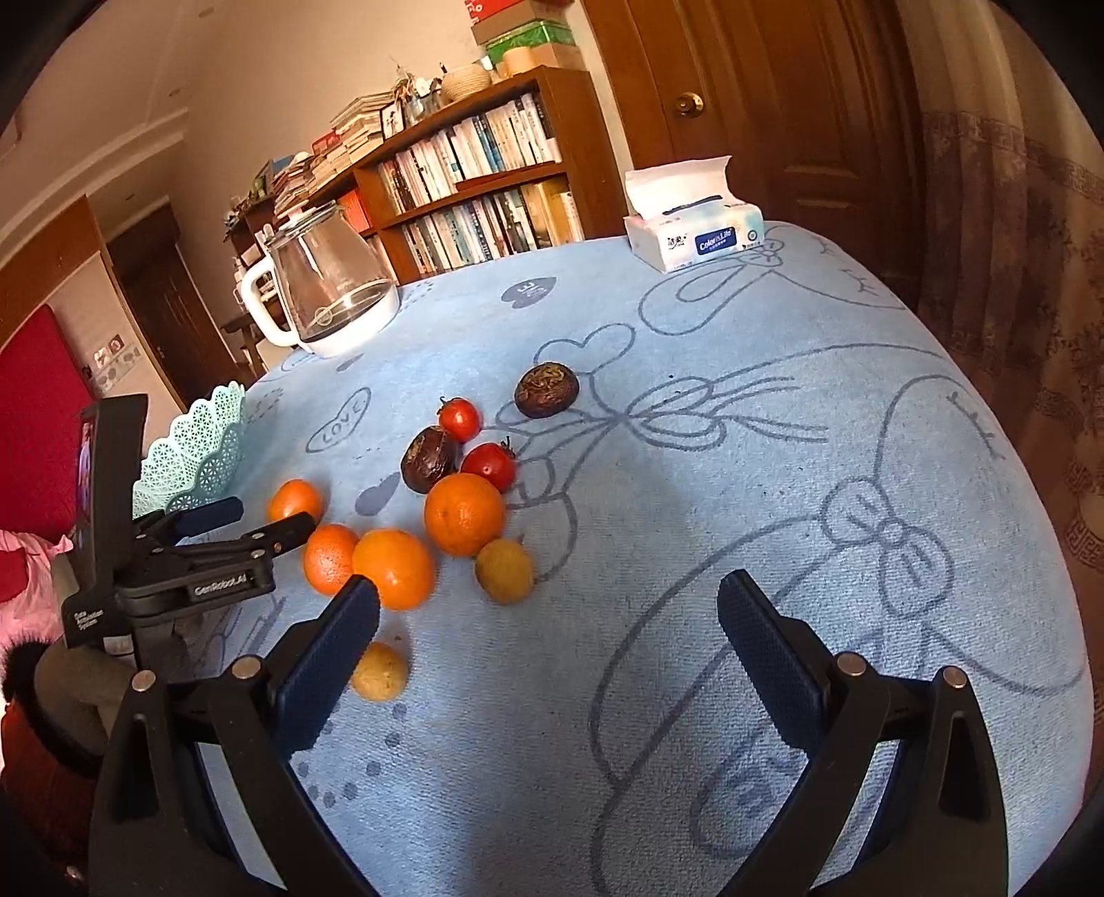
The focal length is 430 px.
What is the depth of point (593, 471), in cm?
21.9
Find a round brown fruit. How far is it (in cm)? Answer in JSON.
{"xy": [546, 390], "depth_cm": 25.6}
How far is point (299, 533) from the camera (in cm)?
21.3
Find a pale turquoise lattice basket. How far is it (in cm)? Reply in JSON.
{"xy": [190, 462], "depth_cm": 37.7}
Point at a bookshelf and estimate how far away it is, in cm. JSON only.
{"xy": [569, 101], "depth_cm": 78.9}
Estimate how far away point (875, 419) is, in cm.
18.1
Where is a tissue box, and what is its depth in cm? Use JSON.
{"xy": [715, 225], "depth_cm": 35.1}
